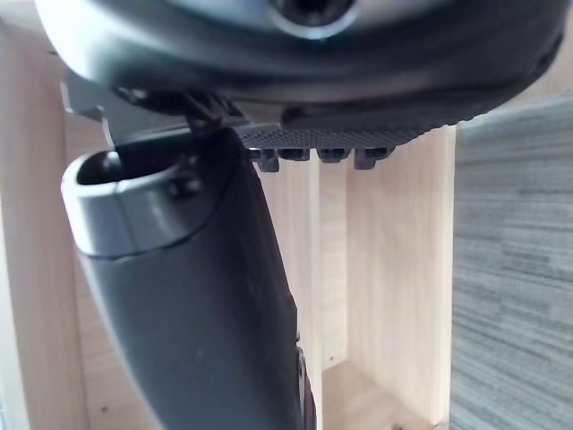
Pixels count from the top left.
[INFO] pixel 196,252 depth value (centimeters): 6.0
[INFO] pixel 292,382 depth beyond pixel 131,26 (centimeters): 3.9
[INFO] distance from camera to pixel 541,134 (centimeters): 54.6
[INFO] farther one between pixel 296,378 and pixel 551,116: pixel 551,116
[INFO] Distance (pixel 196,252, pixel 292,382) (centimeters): 5.2
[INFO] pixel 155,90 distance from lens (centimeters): 5.0
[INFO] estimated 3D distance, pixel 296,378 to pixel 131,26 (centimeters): 9.7
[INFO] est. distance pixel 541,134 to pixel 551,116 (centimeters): 3.7
